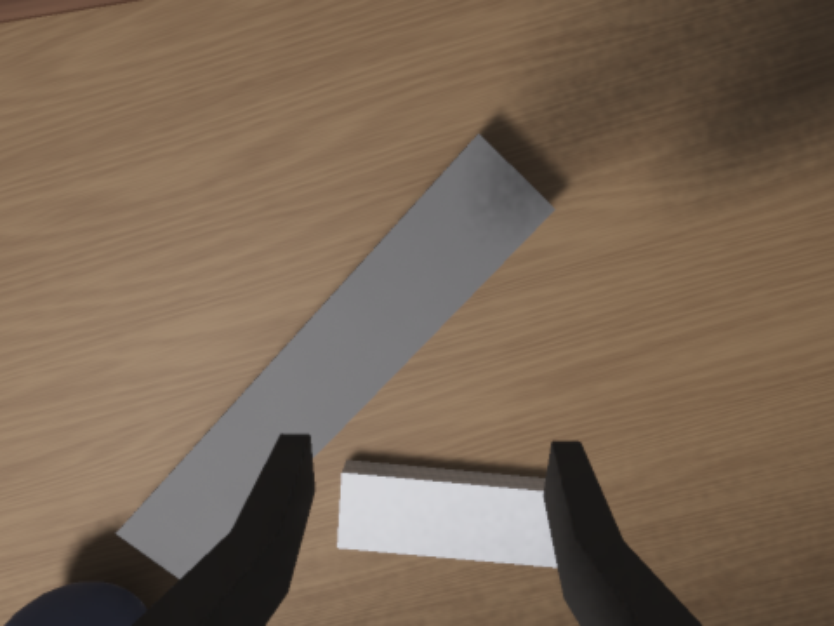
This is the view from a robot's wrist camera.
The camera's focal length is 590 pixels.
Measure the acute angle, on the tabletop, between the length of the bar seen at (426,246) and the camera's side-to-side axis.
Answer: 48 degrees.
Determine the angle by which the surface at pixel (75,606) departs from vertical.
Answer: 2 degrees.
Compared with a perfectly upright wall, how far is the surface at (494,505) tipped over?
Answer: 90 degrees.
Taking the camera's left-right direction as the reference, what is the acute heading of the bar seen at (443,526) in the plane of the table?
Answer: 5 degrees.
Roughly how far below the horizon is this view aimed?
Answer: 74 degrees.
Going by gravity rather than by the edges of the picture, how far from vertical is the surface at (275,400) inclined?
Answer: 90 degrees.
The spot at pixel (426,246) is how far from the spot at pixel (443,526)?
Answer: 11 centimeters.
